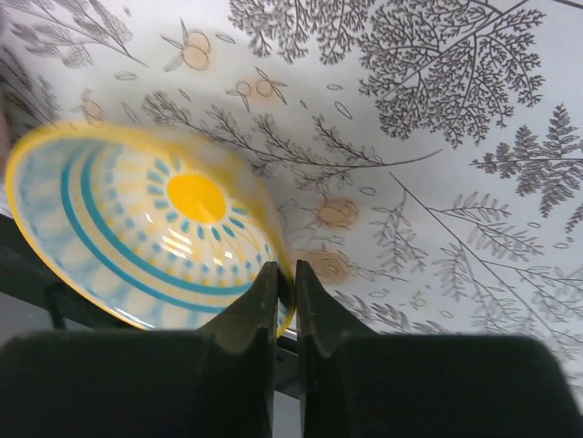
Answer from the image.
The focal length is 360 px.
Camera-wise, point (168, 186) or point (413, 22), which is closer? -> point (413, 22)
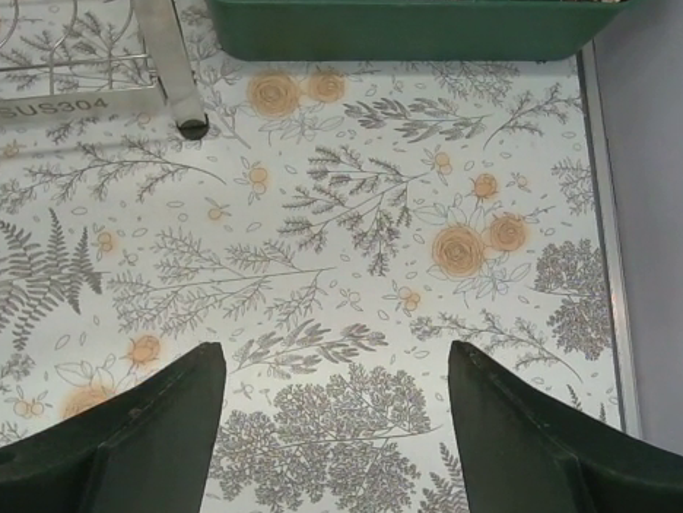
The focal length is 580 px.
Camera-wise, point (477, 390) or point (24, 466), which is closer? -> point (24, 466)
